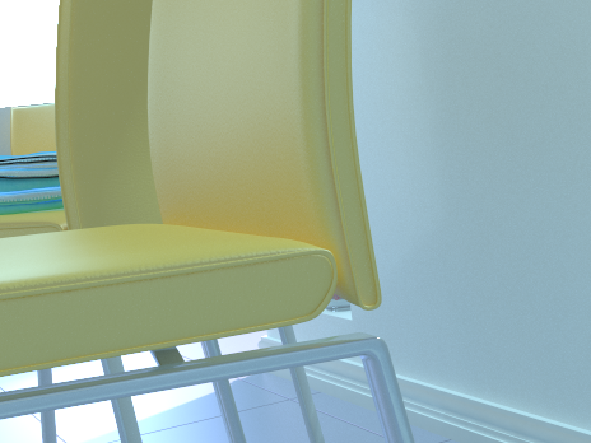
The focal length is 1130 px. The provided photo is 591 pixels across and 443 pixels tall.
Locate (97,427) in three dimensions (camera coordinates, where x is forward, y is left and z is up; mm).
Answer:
(1808, 313, -325)

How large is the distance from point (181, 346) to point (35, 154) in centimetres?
108

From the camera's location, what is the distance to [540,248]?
1286 mm

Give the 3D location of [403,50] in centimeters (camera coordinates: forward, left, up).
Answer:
(149, -14, 23)

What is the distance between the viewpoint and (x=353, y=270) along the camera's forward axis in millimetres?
635

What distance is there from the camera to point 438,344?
1521mm

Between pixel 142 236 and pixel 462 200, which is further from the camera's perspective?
pixel 462 200

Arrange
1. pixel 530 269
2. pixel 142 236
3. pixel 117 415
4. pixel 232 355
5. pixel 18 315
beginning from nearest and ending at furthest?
pixel 18 315 < pixel 232 355 < pixel 142 236 < pixel 117 415 < pixel 530 269

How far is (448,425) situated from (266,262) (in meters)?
0.95

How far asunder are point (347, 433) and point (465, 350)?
0.24 meters

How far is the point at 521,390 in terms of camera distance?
53.6 inches

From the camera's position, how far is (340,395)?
179 centimetres

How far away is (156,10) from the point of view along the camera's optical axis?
0.92m

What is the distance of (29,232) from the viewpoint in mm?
1156

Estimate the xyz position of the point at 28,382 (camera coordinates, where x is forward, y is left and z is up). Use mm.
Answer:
(2230, 521, -314)

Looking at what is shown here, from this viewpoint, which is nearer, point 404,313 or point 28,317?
point 28,317

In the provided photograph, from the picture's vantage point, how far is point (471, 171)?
139 centimetres

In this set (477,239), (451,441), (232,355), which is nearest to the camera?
(232,355)

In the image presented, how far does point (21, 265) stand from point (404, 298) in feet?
3.19

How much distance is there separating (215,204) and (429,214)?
69 cm

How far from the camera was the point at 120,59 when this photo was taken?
1.16 meters

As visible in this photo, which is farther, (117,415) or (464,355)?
(464,355)
